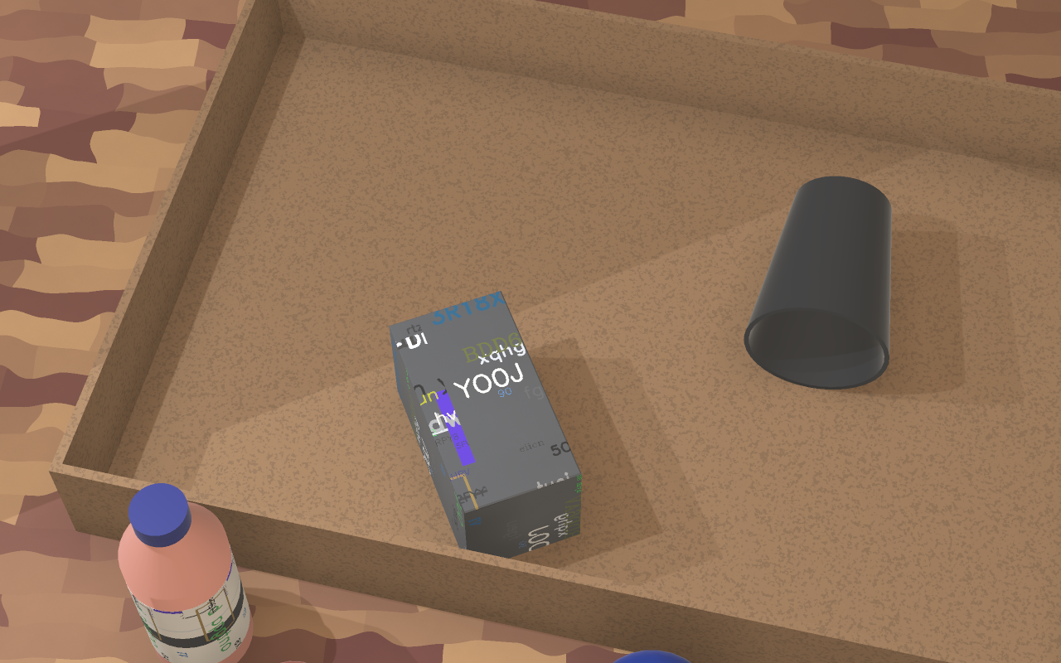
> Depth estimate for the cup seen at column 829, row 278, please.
~45 inches
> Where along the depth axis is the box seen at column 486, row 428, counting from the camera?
~43 inches
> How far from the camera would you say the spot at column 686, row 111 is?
~51 inches
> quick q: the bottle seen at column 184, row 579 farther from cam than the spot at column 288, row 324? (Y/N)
N
